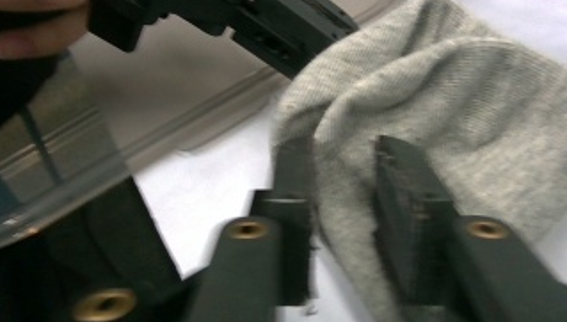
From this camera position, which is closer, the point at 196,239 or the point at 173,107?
the point at 196,239

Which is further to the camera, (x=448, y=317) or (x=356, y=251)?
(x=356, y=251)

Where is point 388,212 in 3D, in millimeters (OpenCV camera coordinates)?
(23, 11, 82)

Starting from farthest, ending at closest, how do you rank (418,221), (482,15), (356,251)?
(482,15) > (356,251) > (418,221)

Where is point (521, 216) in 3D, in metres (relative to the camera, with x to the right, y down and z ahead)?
(0.054, 0.012, 0.084)

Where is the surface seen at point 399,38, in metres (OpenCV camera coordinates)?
(0.029, -0.031, 0.094)

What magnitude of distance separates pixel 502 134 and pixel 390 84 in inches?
1.23

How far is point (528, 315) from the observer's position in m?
0.046

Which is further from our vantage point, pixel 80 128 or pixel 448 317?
pixel 80 128

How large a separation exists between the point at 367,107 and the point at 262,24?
0.051 metres

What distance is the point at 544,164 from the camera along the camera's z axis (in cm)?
8.4

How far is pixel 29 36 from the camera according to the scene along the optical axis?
0.133 metres

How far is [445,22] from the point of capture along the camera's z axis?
0.094m

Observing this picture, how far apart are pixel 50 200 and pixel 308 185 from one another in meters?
0.124

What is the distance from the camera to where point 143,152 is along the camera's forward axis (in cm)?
15.9

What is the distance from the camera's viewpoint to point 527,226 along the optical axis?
3.30 inches

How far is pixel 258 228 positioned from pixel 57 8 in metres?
0.090

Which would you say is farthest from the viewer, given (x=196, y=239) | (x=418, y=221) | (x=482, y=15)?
(x=482, y=15)

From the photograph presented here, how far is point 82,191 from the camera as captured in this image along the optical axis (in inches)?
6.15

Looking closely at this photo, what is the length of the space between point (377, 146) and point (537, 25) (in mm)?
118

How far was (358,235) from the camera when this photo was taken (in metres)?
0.090

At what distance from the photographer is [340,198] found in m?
0.092

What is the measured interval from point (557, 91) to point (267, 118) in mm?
102
